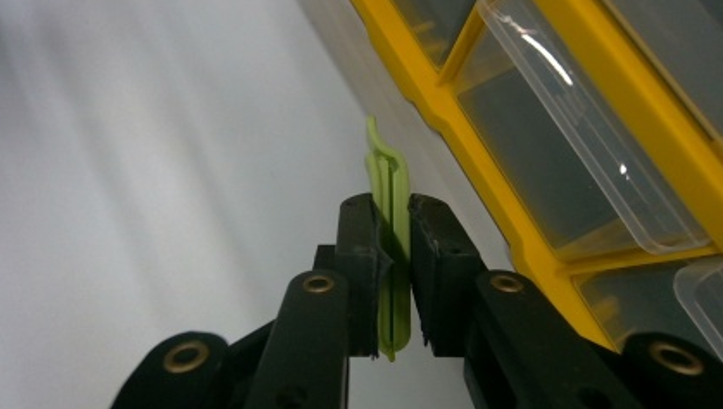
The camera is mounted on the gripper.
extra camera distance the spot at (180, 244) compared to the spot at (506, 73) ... 3.2 centimetres
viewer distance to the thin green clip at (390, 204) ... 8.8 centimetres
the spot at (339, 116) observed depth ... 23.3 centimetres
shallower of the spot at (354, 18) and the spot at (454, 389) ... the spot at (454, 389)
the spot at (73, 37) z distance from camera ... 23.2 centimetres
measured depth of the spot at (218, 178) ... 21.4 centimetres
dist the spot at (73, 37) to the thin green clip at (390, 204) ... 25.9 centimetres
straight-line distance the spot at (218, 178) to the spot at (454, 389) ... 17.2 centimetres
